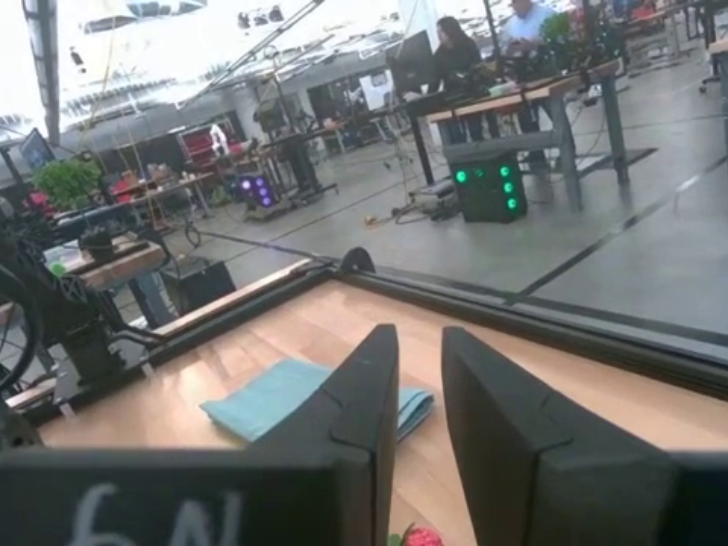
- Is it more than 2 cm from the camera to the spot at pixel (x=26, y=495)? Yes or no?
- Yes.
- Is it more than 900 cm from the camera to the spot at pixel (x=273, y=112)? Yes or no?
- No.
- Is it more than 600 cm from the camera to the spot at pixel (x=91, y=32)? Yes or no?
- No.
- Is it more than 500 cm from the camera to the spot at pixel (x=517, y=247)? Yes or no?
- No.
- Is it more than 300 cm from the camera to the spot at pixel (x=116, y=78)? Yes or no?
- Yes.
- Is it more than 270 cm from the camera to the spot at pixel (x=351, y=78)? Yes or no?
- Yes.
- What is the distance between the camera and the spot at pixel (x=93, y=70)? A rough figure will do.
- Somewhere near 440 cm.
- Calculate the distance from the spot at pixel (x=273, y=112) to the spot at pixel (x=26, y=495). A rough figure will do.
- My estimate is 523 cm.
